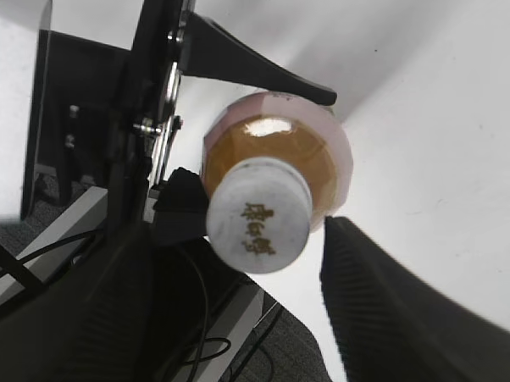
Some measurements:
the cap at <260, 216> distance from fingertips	2.1 centimetres
